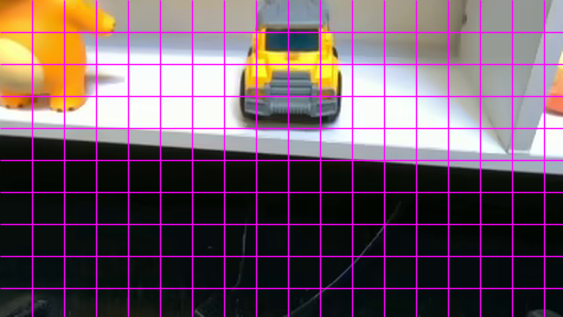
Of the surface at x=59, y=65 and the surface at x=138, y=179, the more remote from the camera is the surface at x=138, y=179.
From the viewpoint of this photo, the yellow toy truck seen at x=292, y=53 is 0.290 meters away.
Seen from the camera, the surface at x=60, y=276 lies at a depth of 0.318 meters.
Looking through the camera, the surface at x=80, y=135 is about 0.315 meters away.
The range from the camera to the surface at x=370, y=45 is 0.449 meters.
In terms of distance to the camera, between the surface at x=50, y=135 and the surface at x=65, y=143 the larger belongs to the surface at x=65, y=143.
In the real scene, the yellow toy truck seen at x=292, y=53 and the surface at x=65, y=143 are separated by 0.289 meters, point to point.
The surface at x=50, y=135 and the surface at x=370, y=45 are 0.282 meters apart.
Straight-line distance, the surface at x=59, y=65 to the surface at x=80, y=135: 0.047 meters.
